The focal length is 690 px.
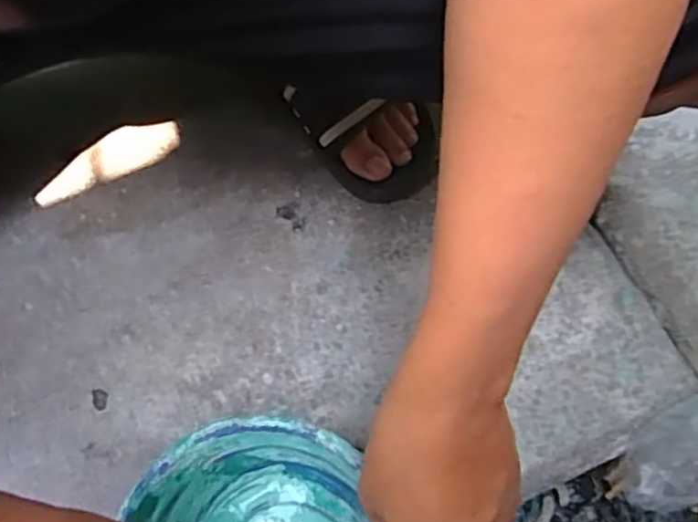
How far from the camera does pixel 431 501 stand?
0.325 metres

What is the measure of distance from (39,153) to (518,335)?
45.9 centimetres

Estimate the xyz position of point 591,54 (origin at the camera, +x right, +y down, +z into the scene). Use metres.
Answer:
(0.085, -0.073, 0.245)

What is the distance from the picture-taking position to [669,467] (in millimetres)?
512

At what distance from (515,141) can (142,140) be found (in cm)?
42.7

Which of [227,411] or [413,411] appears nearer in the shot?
[413,411]

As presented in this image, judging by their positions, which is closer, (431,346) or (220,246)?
(431,346)

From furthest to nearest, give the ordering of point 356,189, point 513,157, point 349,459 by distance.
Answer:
point 356,189 > point 349,459 > point 513,157

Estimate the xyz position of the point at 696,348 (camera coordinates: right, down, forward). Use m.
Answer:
(0.276, 0.069, 0.560)

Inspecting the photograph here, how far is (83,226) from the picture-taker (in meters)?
0.573

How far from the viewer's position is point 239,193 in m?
0.584

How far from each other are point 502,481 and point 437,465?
42 millimetres

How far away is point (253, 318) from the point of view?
54.3 centimetres

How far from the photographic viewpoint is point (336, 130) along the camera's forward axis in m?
0.570

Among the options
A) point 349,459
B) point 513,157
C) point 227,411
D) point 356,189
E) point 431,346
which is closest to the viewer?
point 513,157

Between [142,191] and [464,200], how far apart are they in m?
0.383

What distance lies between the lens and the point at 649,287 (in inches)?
22.86

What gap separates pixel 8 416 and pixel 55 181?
7.87 inches

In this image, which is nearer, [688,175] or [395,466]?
[395,466]

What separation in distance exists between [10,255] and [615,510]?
1.788 ft

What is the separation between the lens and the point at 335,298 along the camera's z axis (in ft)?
1.801

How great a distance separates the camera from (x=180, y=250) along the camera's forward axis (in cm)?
56.6

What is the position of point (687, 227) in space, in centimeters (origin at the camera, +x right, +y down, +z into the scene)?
(28.5, -2.9, 59.0)
